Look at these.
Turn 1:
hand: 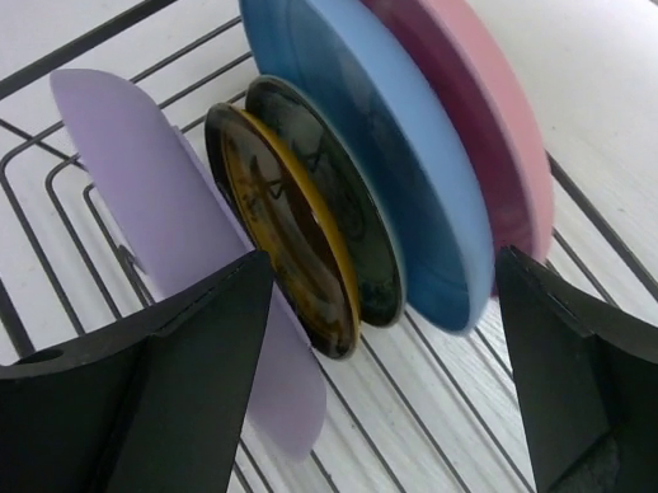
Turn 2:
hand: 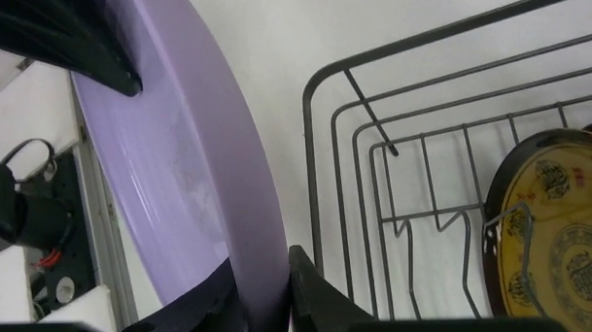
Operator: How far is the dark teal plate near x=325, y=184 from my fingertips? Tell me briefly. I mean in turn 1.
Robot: Around 74 millimetres to the dark teal plate near x=325, y=184.
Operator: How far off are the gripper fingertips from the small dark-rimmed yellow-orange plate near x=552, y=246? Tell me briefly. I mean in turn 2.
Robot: Something like 167 millimetres.
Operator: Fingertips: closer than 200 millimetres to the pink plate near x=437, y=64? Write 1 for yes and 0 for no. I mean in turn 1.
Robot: 1
